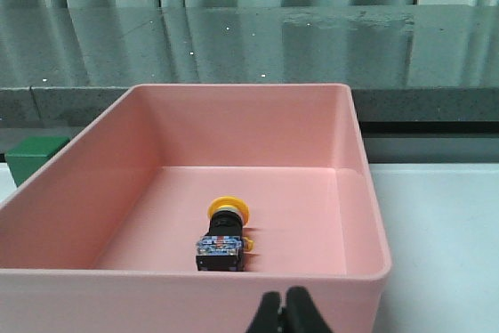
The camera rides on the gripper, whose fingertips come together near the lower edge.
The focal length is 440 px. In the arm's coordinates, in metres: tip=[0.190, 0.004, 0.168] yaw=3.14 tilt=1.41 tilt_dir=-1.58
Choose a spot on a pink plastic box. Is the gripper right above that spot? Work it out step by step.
Pink plastic box: pixel (364, 170)
Spot straight below the gripper: below the image
Gap right in the image ~ 0.056 m
Gap up in the image ~ 0.199 m
Image right, in the arm's axes = (cos(yaw), sin(yaw)) = (cos(3.14), sin(3.14)) = (-1.000, 0.002)
Image up, in the arm's axes = (-sin(yaw), cos(yaw)) = (-0.002, -1.000)
Move = gap right * image right + gap up * image up = 0.056 * (-1.000, 0.002) + 0.199 * (-0.002, -1.000) = (-0.056, -0.199) m
New position = tip + move = (0.190, 0.004) + (-0.056, -0.199) = (0.134, -0.195) m
Length of the move = sqrt((-0.056)**2 + (-0.199)**2) = 0.207 m
Lined up (within 0.02 m)? 0.207 >= 0.02, so no
